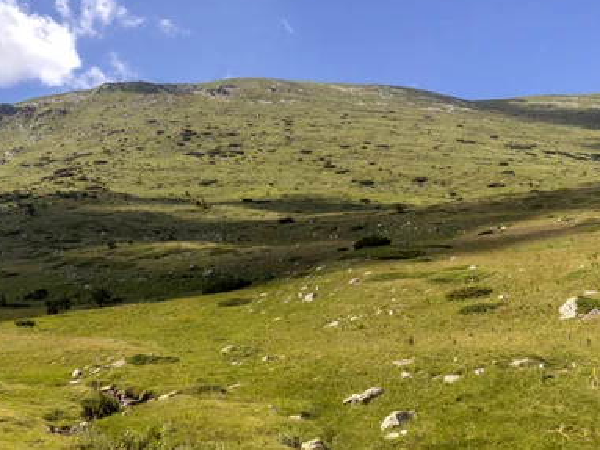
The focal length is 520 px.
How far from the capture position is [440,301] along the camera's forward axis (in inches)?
1297

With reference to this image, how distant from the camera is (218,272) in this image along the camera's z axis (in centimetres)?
5795

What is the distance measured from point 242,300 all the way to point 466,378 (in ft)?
83.1

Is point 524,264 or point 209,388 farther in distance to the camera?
point 524,264

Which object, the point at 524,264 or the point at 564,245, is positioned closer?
the point at 524,264

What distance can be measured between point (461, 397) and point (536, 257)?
880 inches

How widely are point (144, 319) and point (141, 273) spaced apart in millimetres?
22468

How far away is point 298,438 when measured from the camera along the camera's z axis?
18.7 m

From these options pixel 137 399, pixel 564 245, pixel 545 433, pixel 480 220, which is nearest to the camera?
pixel 545 433

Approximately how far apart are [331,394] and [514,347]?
26.9ft

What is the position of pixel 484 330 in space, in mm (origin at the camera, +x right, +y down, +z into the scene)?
(9358, 5374, 27361)

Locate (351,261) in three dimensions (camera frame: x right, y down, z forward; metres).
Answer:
(4.82, 3.47, 49.98)

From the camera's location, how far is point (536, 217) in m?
70.2

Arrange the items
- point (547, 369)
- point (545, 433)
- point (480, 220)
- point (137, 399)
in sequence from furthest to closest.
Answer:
point (480, 220)
point (137, 399)
point (547, 369)
point (545, 433)

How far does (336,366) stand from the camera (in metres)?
24.9

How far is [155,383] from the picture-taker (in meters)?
25.8

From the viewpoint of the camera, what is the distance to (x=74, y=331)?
41.9 meters

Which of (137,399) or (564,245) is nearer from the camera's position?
(137,399)

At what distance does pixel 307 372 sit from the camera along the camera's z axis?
25016 mm

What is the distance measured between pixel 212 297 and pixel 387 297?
1790 centimetres

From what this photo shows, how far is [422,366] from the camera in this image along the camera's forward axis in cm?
2300

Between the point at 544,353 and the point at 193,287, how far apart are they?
38932 mm

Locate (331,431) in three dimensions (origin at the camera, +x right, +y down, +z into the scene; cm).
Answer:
(112, 771, 1954)
